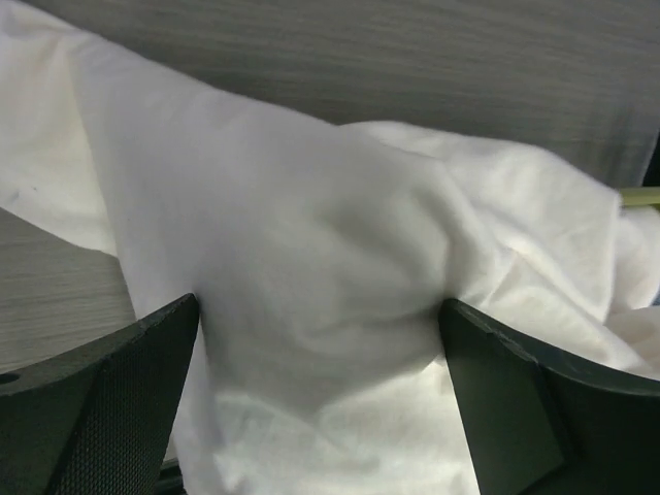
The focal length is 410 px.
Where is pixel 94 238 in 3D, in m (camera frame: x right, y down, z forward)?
(-0.150, -0.007, 0.255)

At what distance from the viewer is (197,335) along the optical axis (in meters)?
0.15

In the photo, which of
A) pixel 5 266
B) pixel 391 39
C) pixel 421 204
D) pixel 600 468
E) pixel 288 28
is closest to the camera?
pixel 600 468

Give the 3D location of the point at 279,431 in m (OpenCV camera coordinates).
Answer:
(-0.018, 0.066, 0.146)

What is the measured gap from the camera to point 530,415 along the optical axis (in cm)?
8.4

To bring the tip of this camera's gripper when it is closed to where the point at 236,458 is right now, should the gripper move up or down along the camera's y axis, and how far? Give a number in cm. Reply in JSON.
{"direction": "down", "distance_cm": 5.8}

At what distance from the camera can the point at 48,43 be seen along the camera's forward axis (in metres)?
0.21

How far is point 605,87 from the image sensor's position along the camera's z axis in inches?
17.58

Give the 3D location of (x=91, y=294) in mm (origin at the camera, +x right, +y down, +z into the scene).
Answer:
(-159, 30, 267)

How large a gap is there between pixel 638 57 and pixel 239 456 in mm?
575

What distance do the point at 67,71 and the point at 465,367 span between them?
245mm

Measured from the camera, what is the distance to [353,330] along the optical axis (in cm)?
13.9

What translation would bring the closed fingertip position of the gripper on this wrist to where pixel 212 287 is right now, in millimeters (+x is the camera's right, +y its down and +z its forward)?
(-41, -4, 4)

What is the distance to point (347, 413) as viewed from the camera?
0.471ft

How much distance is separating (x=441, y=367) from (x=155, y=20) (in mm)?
242

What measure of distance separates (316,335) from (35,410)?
8.6cm

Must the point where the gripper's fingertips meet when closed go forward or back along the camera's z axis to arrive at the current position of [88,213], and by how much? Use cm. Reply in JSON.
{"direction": "forward", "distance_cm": 10.0}

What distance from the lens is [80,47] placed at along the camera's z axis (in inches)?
8.44

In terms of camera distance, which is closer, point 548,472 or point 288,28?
point 548,472

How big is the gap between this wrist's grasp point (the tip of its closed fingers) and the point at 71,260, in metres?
0.19

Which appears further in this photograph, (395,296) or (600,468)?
(395,296)

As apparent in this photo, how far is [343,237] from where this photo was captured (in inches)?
5.48

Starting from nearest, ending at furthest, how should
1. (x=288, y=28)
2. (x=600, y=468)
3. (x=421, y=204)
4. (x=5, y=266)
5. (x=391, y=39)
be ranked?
(x=600, y=468), (x=421, y=204), (x=5, y=266), (x=288, y=28), (x=391, y=39)

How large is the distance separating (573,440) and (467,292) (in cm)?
7.3

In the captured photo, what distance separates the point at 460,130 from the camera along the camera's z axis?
369 mm

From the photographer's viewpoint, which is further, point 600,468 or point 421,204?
point 421,204

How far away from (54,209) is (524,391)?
0.26m
